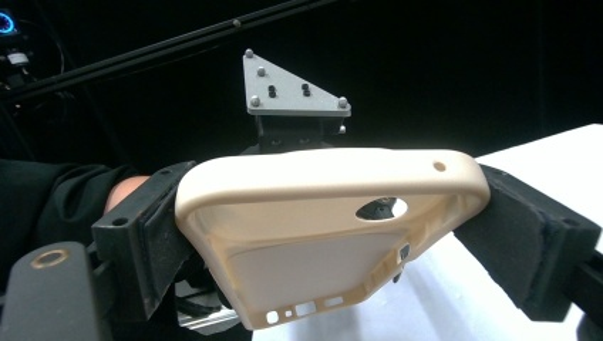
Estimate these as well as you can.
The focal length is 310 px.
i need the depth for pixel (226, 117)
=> Somewhere near 1.066 meters.
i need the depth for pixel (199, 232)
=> Somewhere near 0.077 meters.
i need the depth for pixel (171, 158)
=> Somewhere near 1.098 meters.
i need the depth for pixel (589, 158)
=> Somewhere near 0.367 meters.
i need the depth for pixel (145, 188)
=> Somewhere near 0.085 meters.
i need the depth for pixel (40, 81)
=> Somewhere near 0.916 meters.
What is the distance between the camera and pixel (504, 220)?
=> Depth: 0.080 meters.
